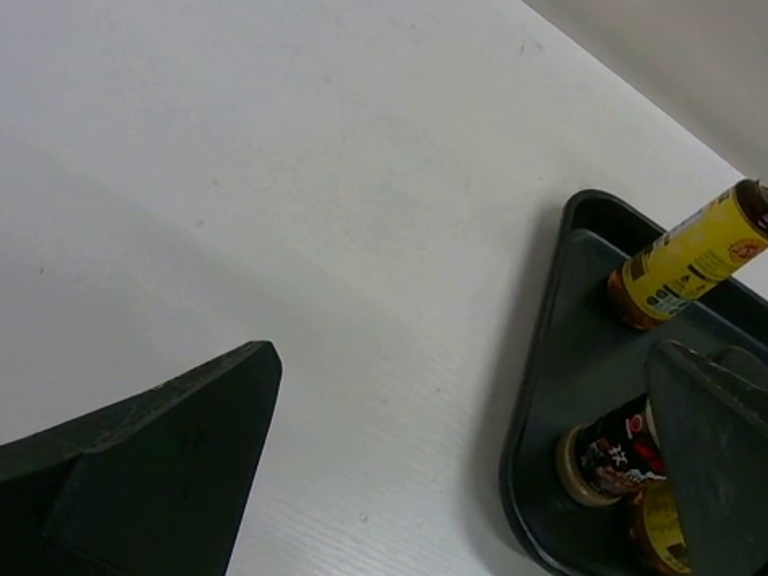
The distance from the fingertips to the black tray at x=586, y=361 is 0.219 meters.
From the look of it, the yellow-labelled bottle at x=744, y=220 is 0.318 meters from the camera.
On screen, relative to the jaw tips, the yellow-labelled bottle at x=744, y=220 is higher.
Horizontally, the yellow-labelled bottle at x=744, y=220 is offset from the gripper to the right.
